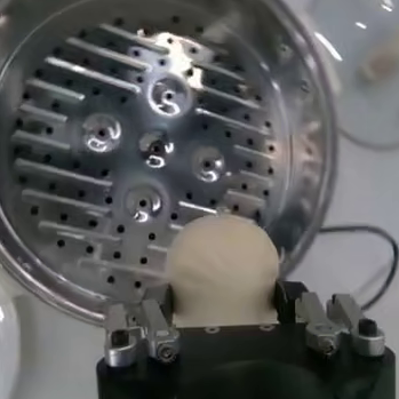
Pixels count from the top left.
the empty perforated basket seen at <141, 150> camera depth: 13.7 in.
distance from camera to the spot at pixel <196, 283>: 8.6 in.
Distance (the spot at pixel <58, 302>, the baozi seen at <223, 269>): 4.9 in.
measured depth of the baozi seen at <223, 269>: 8.6 in.
